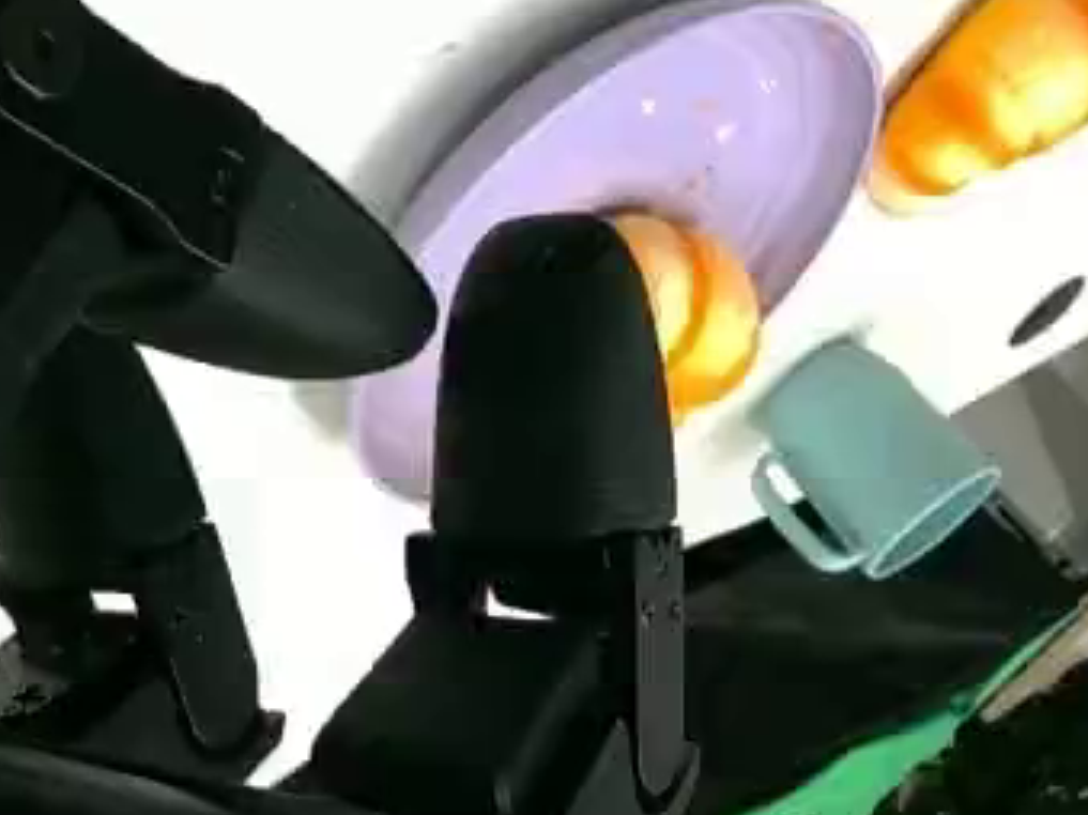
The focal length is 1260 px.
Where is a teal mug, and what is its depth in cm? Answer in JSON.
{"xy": [880, 466], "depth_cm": 57.3}
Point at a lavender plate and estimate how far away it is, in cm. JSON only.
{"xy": [717, 113], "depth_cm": 37.8}
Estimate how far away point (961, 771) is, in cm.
410.1
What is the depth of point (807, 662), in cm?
114.5
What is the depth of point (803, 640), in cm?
115.5
